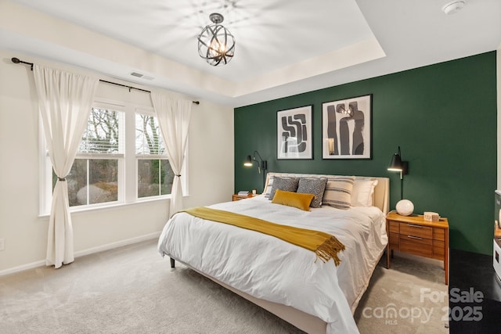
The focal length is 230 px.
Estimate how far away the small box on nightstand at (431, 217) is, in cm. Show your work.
Edge pixels: (423, 216), (440, 216)
Actual size ≈ 19.1 cm
Apparent size = 440 - 423 = 17 px
Depth = focal length * actual size / apparent size = 230 * 19.1 / 17 = 258.4 cm
